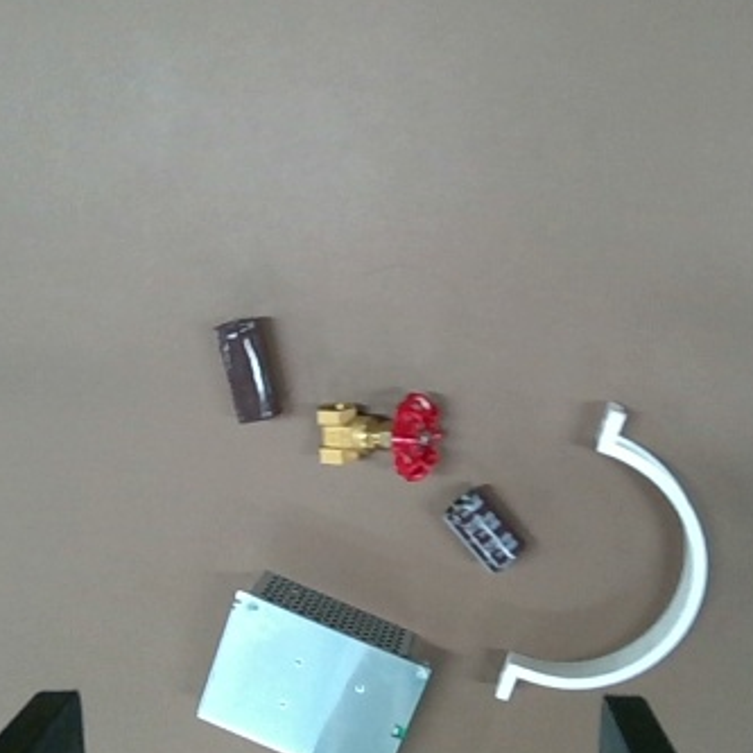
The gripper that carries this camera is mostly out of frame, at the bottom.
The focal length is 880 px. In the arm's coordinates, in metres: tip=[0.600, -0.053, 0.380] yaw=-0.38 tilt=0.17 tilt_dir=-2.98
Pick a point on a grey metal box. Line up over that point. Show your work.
Grey metal box: at (315, 686)
Going straight down, the gripper lands at: (473, 402)
Gap right in the image ≈ -0.098 m
Gap up in the image ≈ -0.178 m
Image right, in the arm's axes = (cos(yaw), sin(yaw)) = (cos(-0.38), sin(-0.38)) = (0.929, -0.371)
Image up, in the arm's axes = (-sin(yaw), cos(yaw)) = (0.371, 0.929)
Move = gap right × image right + gap up × image up = -0.098 × (0.929, -0.371) + (-0.178) × (0.371, 0.929) = (-0.157, -0.129) m
Goal = tip + move = (0.600, -0.053) + (-0.157, -0.129) = (0.443, -0.182) m
Length of the move = √((-0.157)² + (-0.129)²) = 0.203 m
Lined up before the move (within 0.02 m)? 0.203 ≥ 0.02, so no
